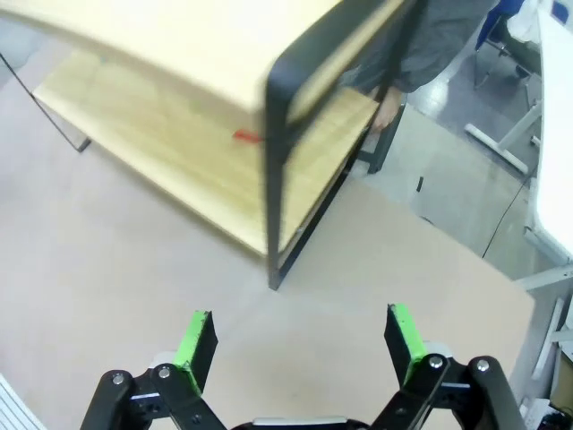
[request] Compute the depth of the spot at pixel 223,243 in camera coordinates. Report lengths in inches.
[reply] 16.9 in
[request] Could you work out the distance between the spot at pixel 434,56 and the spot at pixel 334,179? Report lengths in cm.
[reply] 35.3 cm
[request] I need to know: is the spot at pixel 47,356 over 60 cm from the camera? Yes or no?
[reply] No
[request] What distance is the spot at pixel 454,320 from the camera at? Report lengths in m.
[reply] 0.407 m
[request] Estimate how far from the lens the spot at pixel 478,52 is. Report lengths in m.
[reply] 1.876 m
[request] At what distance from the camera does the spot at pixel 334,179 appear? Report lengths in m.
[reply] 0.295 m
